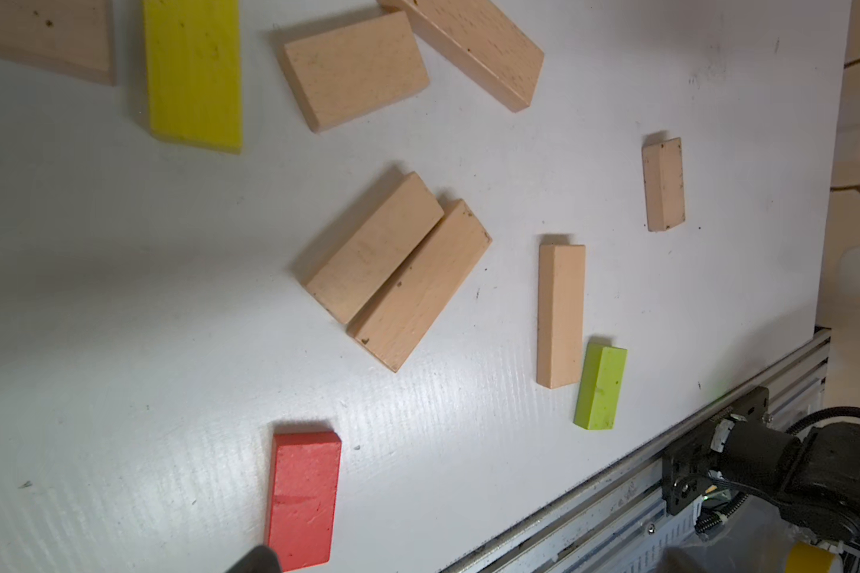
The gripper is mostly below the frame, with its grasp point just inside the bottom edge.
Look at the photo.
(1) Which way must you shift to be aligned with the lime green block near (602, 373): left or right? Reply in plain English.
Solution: Right for the lime green block near (602, 373).
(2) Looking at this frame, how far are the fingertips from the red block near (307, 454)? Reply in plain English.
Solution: Looks like 11.6 cm.
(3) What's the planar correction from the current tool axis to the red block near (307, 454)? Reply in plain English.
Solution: The gripper should go 7.5 cm left and 3.8 cm down.
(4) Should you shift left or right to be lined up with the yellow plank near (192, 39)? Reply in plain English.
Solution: For the yellow plank near (192, 39), it's left.
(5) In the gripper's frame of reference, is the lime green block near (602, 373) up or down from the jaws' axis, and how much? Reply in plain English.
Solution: Shift 6.0 cm down.
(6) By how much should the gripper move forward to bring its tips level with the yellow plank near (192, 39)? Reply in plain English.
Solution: 10.8 cm along the approach axis.
